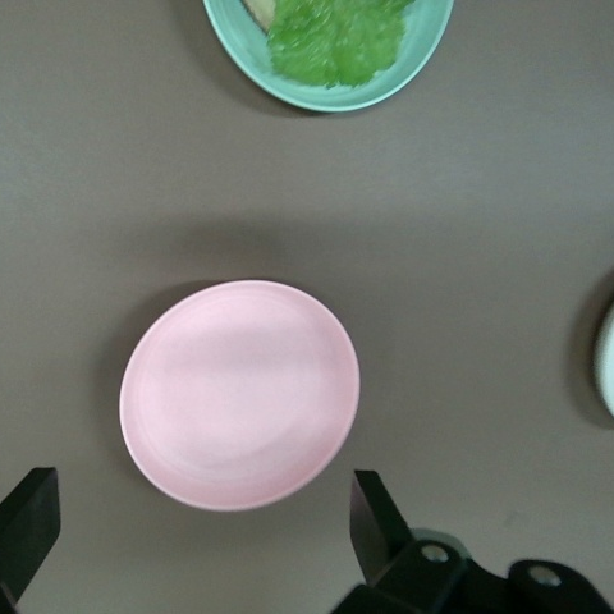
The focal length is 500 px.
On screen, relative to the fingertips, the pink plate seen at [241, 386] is higher.
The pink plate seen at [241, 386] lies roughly 26cm from the fingertips.
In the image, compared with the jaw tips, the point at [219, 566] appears lower.
